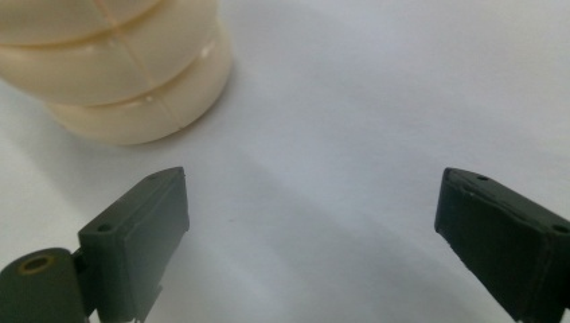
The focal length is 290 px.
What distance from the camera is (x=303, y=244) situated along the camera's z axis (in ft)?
0.422

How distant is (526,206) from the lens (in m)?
0.067

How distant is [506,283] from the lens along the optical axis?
0.068m

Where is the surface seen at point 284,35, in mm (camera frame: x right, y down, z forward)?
(0, -82, 191)

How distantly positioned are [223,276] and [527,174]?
14.8 centimetres

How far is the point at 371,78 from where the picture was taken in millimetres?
170

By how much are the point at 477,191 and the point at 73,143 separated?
0.188 metres

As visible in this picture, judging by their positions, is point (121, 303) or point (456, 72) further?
point (456, 72)

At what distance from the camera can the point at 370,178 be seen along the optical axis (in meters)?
0.142

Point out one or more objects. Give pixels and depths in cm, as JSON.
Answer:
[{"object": "cup", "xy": [114, 66], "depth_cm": 10.8}]

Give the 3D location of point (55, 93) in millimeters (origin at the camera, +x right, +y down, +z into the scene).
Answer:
(-88, -26, 112)

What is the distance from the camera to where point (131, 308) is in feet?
0.206

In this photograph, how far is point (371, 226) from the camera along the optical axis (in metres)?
0.131

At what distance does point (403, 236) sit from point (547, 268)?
0.230 ft

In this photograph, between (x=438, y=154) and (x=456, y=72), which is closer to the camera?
(x=438, y=154)

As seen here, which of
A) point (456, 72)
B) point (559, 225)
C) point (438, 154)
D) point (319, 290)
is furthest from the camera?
point (456, 72)

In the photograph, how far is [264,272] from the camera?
4.88 inches
